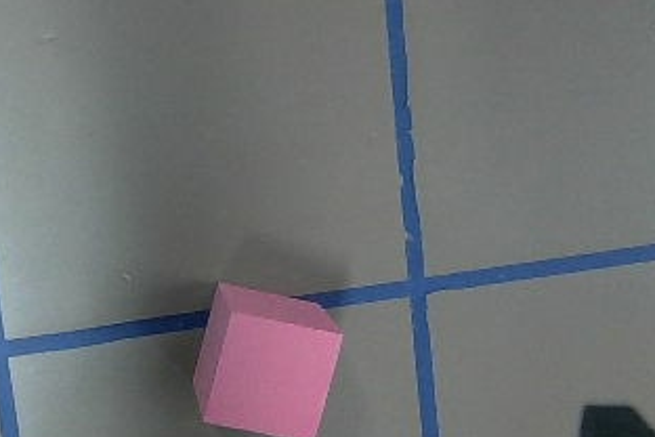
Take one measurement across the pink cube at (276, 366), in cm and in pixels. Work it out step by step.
Real size ≈ 6.7 cm
Edges: (203, 348), (329, 380)
Apparent size = √((329 - 203)² + (380 - 348)²) = 130 px
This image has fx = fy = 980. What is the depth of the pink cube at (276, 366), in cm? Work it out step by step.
Depth = focal length × real size / apparent size = 980 × 6.7 / 130 = 50.5 cm
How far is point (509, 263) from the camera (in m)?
0.559
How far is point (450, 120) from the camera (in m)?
0.543
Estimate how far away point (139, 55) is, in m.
0.520
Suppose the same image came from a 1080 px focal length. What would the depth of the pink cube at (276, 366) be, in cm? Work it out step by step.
Depth = focal length × real size / apparent size = 1080 × 6.7 / 130 = 55.7 cm
